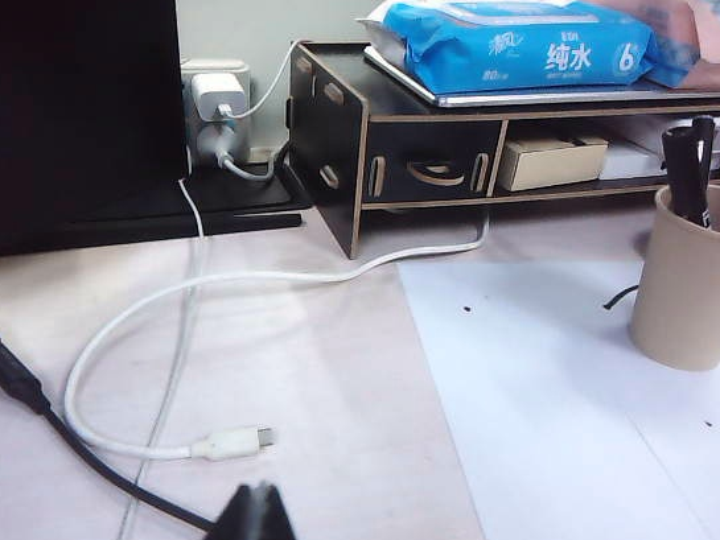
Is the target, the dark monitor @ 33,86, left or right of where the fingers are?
left
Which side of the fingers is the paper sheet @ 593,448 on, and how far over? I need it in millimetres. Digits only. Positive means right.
146
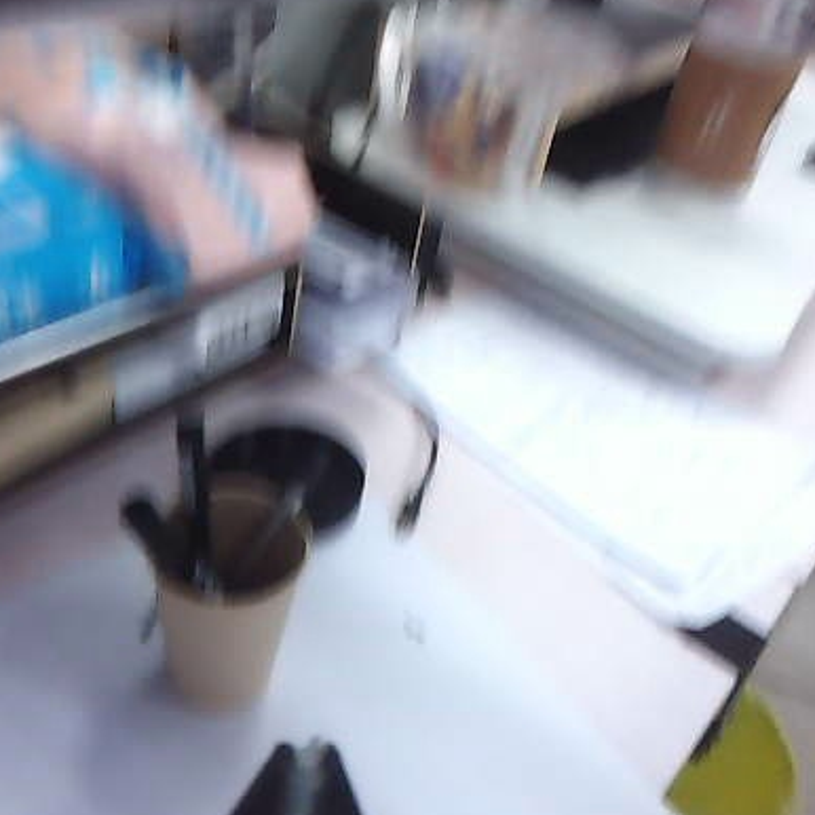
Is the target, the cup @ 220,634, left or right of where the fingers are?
left
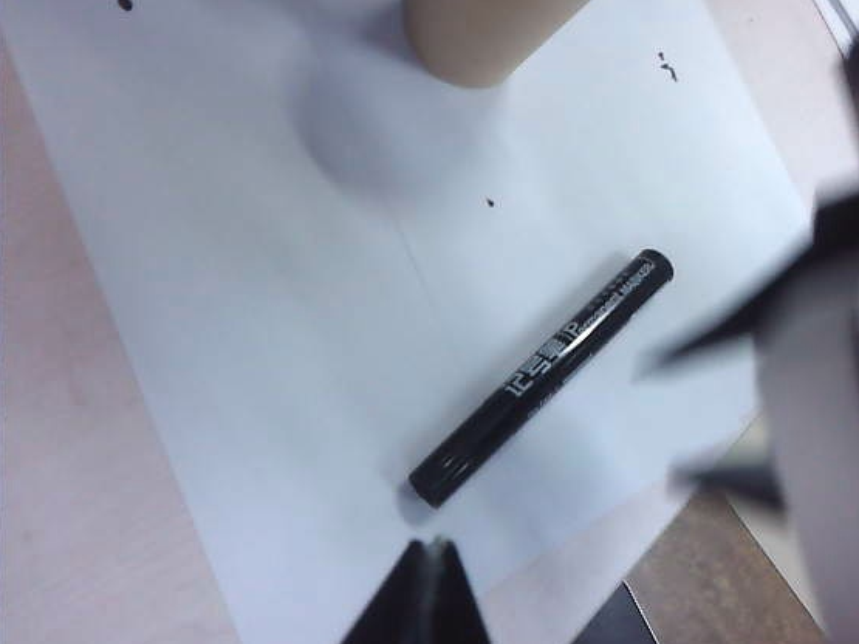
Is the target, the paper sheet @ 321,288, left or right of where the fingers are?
left
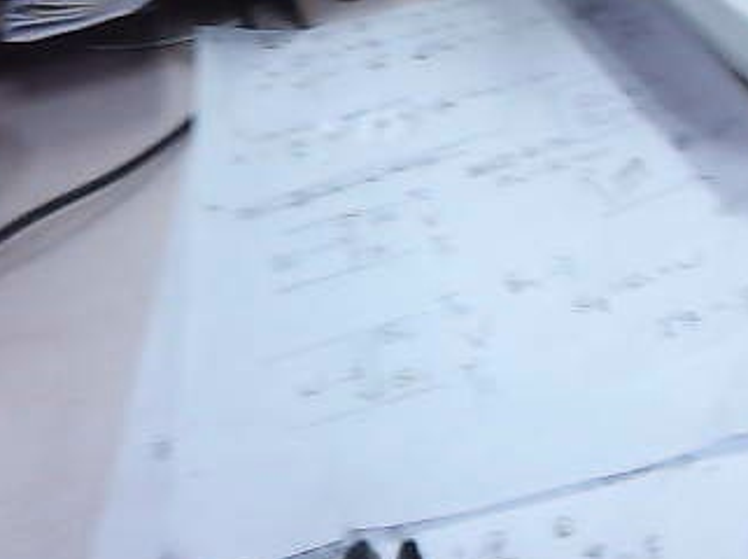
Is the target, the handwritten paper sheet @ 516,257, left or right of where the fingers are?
right
